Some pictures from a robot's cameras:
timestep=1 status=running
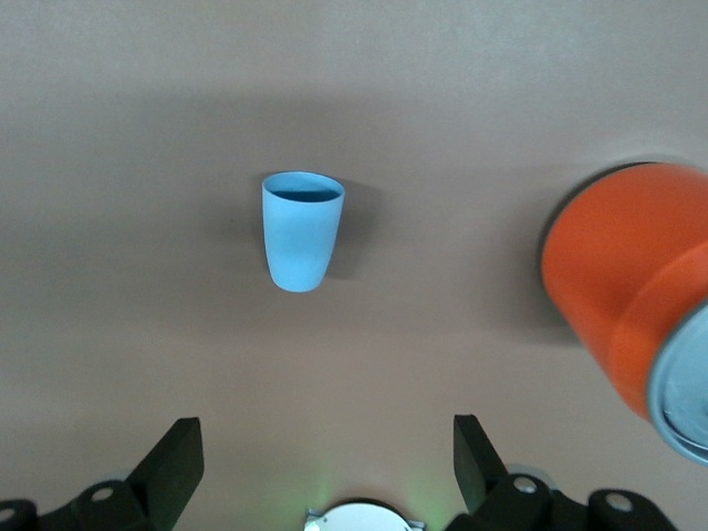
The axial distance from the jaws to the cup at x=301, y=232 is nine inches.
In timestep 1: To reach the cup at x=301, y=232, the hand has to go left.
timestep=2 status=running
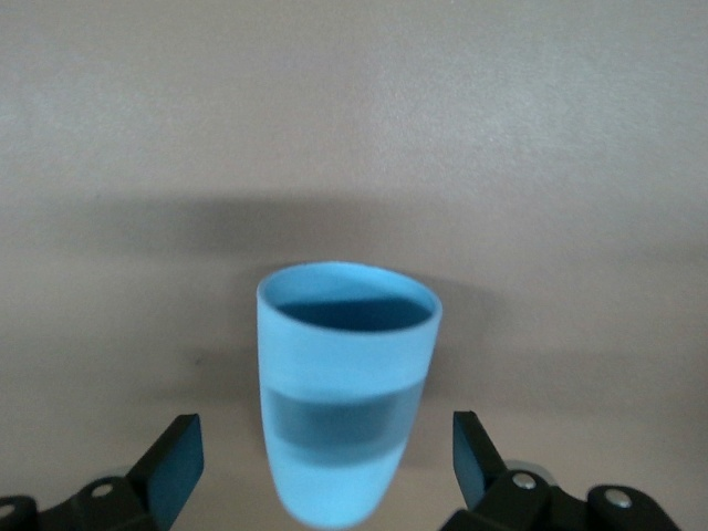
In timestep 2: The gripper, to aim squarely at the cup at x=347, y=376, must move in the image up.
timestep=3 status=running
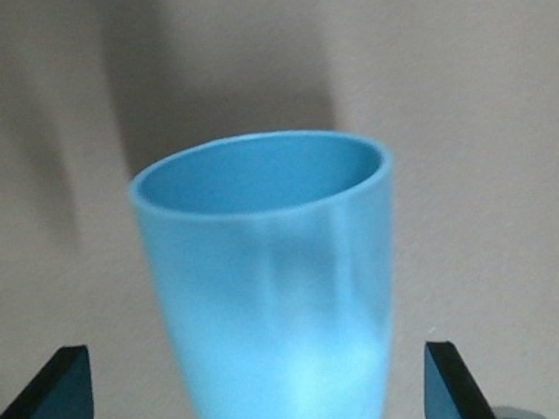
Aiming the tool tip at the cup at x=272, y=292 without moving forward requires zero inches right and one inch up.
